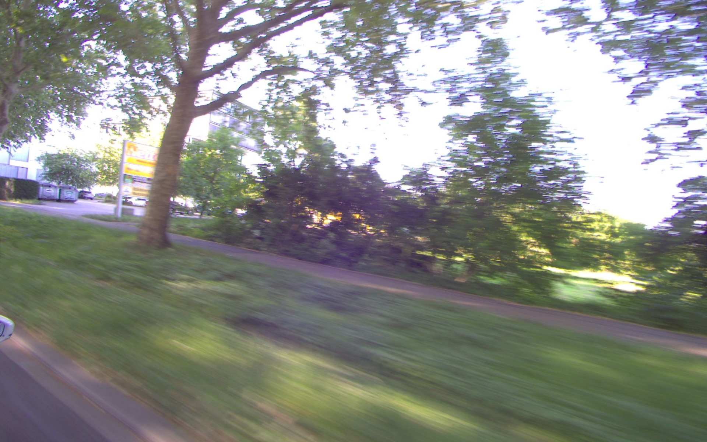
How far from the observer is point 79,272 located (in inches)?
265

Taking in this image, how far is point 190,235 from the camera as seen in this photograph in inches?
687

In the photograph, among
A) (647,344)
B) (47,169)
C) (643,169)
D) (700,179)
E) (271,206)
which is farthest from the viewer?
(47,169)

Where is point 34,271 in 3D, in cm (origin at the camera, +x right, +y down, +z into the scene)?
(-507, 62, 574)

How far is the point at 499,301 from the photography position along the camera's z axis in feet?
30.3

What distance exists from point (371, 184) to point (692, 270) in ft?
38.7

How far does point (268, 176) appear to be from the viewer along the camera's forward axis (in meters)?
16.7

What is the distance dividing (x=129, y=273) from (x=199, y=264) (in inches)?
49.6

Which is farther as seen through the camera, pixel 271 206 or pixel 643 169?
pixel 271 206

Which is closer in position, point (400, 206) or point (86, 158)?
point (400, 206)

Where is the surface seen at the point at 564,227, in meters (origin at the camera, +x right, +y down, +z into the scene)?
(6.09, -0.10, 10.56)

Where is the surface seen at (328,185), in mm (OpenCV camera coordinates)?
(-1113, -1807, 14985)

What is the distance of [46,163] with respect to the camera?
195 ft

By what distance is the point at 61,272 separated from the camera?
21.8ft

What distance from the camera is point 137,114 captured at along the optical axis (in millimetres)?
23289

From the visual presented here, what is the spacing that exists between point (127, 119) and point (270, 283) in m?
25.7

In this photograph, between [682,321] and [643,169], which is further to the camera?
[643,169]

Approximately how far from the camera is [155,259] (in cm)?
880

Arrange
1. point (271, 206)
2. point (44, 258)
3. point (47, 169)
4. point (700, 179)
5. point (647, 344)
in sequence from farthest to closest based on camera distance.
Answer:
point (47, 169), point (271, 206), point (700, 179), point (44, 258), point (647, 344)

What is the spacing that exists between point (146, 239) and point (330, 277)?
5.06 m

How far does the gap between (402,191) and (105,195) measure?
7539 centimetres

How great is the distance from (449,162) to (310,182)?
6644mm

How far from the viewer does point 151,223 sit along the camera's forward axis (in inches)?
385
